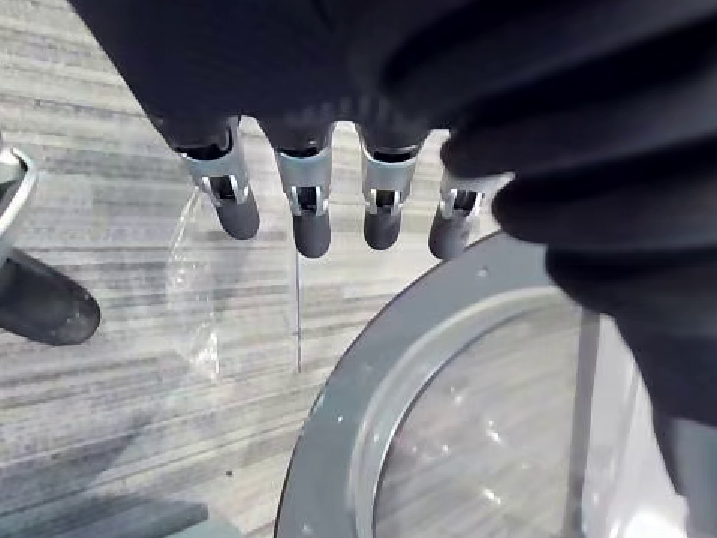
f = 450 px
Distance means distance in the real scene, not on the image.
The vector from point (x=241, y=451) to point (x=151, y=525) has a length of 13.1 cm.
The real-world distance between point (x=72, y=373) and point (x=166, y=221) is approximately 19.4 cm.
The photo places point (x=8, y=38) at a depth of 45.5 cm.
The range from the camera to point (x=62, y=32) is 47.9 cm.
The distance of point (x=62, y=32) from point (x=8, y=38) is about 4.6 cm.
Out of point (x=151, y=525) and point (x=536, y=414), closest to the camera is point (x=536, y=414).
